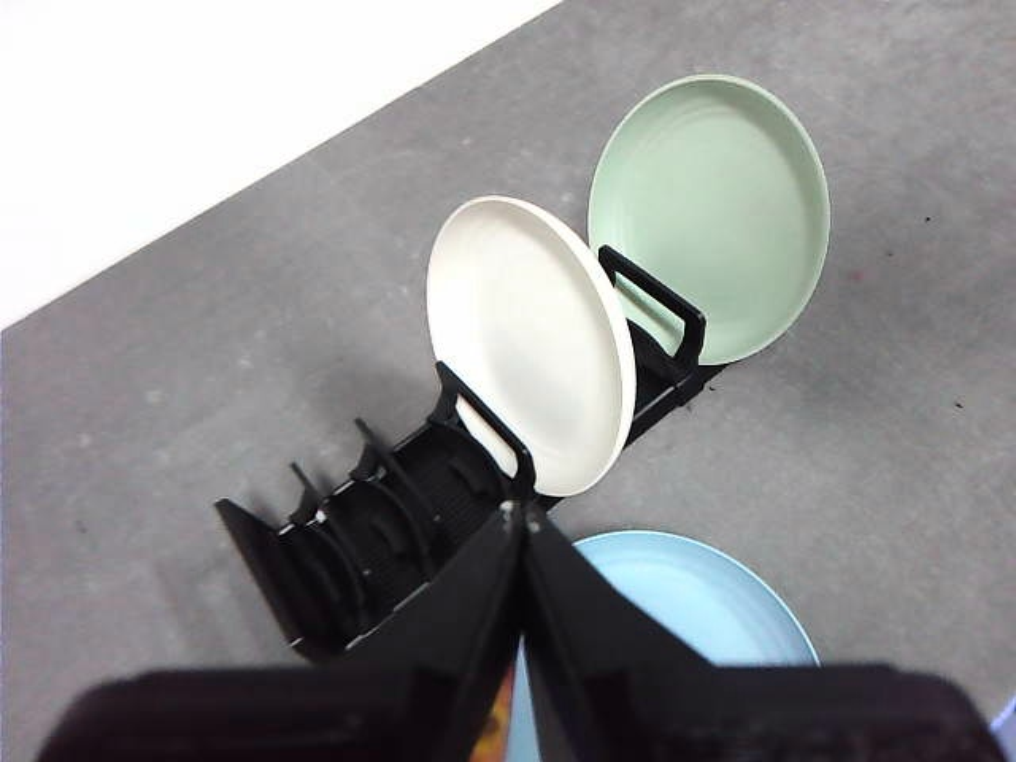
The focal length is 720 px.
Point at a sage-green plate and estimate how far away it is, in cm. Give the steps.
Location: (710, 194)
Endpoints: (628, 113), (807, 300)
Apparent span = √((807 − 628)² + (300 − 113)²) = 259 px
Physical span ≈ 18.8 cm
Distance from the camera = focal length × physical span ÷ apparent span = 720 × 18.8 ÷ 259 = 52.3 cm
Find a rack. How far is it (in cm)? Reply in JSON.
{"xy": [361, 543], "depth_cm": 50.8}
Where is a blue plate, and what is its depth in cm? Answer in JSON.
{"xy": [689, 586], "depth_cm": 46.5}
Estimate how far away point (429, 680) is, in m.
0.063
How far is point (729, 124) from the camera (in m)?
0.505
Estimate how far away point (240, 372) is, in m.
0.640
